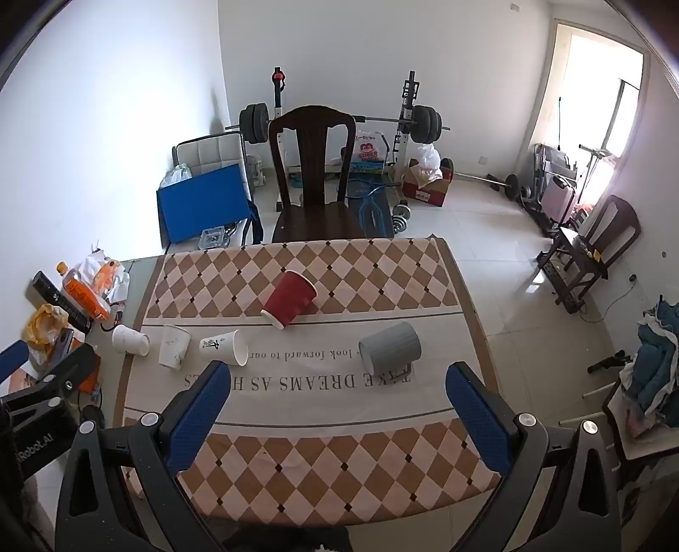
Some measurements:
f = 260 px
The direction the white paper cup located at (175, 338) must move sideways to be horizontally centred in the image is right.
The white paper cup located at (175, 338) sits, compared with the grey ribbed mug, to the left in the photo.
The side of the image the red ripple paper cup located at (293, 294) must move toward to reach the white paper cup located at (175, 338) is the left.
